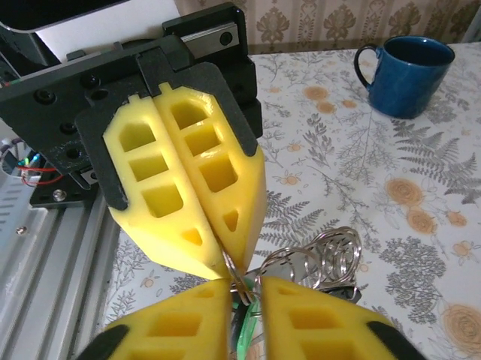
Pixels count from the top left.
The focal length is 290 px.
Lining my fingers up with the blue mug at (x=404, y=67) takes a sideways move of twenty-one centimetres to the right.
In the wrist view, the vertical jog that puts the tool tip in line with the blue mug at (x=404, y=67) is four centimetres up.
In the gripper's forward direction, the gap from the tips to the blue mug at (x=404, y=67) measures thirty-two centimetres.
